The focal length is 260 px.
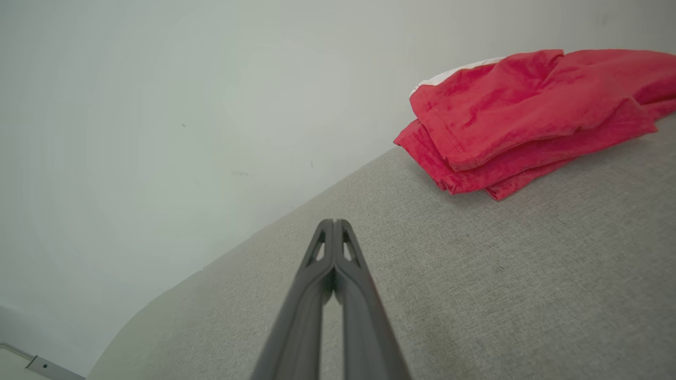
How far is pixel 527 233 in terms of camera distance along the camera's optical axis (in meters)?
0.19

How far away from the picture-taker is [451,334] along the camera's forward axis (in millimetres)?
172

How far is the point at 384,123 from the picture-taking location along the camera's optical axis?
617mm

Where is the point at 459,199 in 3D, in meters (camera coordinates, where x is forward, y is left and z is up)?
(0.249, -0.119, 0.009)

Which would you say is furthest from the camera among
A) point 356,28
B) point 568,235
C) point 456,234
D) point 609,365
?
point 356,28

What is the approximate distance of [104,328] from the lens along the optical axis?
93.8 cm

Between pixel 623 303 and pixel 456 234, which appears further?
pixel 456 234

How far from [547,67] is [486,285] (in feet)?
0.75

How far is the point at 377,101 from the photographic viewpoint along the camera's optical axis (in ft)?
1.95

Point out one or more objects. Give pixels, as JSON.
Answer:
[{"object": "garment", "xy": [528, 116]}]

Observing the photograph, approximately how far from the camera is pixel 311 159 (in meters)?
0.65

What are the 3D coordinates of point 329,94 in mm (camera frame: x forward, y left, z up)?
(585, 16, 259)

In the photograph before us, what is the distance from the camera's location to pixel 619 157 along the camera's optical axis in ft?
0.61

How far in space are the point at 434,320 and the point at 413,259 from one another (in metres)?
0.06

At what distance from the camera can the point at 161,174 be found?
2.182 feet

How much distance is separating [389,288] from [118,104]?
724 millimetres

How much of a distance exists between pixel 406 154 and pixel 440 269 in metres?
0.22
